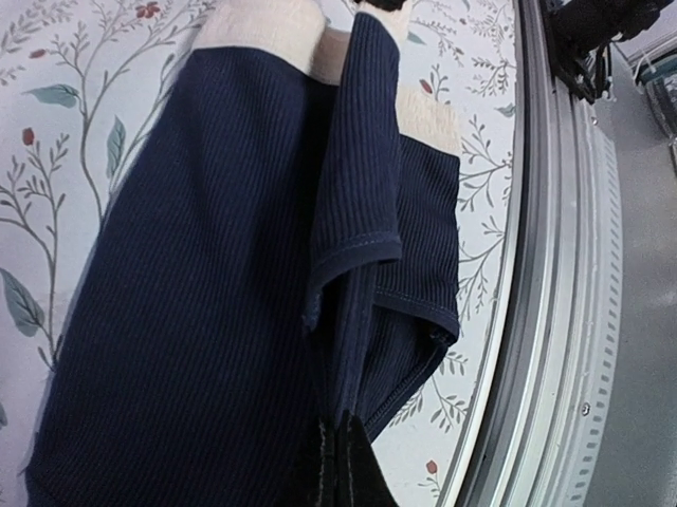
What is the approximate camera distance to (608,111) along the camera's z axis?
1.065 feet

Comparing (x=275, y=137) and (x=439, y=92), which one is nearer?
(x=275, y=137)

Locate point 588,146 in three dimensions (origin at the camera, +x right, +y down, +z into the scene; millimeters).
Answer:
(241, -97, 275)

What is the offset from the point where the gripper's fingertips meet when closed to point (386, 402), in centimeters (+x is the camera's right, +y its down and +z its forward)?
(2.1, 1.4, 4.9)

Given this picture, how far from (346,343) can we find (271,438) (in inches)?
2.29

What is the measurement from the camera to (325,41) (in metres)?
0.174

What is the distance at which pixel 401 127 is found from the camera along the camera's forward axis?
17.7 cm

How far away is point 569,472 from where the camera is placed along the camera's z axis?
190 mm

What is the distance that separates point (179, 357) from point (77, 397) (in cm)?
4.4

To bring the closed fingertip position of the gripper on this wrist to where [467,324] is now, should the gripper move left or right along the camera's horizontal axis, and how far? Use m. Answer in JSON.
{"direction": "right", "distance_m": 0.069}

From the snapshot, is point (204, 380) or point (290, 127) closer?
point (204, 380)

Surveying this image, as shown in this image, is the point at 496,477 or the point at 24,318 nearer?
the point at 24,318

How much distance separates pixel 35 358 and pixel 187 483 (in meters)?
0.075

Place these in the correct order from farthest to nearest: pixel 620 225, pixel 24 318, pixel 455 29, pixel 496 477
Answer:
pixel 620 225, pixel 455 29, pixel 496 477, pixel 24 318

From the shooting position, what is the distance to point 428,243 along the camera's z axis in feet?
0.528

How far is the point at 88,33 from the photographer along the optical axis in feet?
0.426

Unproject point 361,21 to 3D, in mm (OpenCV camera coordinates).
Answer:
(11, -93, 127)

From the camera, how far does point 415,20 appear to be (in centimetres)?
21.6

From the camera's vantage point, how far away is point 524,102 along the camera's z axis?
0.246 meters

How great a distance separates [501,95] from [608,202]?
15.4 centimetres

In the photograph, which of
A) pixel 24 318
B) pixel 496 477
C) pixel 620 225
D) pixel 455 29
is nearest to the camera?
pixel 24 318

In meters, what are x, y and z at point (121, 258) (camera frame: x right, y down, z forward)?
(-0.080, 0.004, 0.118)

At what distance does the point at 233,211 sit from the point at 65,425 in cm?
10.7

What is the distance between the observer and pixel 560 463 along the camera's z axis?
0.616ft

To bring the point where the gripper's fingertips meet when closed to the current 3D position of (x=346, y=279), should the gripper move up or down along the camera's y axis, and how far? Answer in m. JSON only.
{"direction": "up", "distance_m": 0.043}

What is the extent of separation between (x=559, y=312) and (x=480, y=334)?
79 mm

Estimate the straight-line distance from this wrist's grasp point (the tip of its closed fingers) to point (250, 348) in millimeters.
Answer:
47
